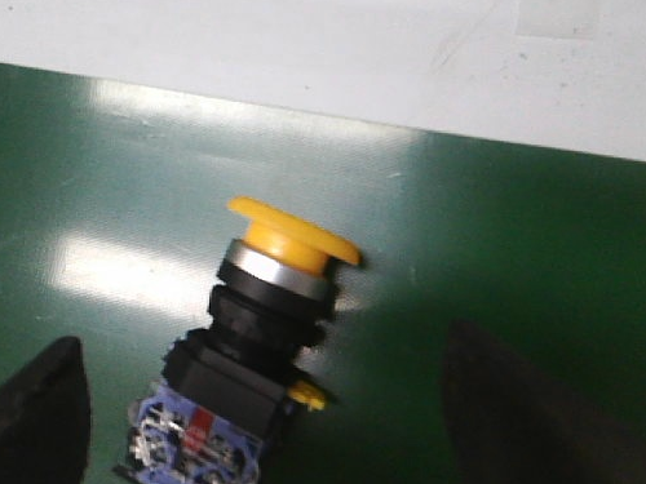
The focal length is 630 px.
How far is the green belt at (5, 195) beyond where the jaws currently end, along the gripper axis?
0.098 m in the pointing direction.
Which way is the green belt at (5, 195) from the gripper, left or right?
The answer is left.
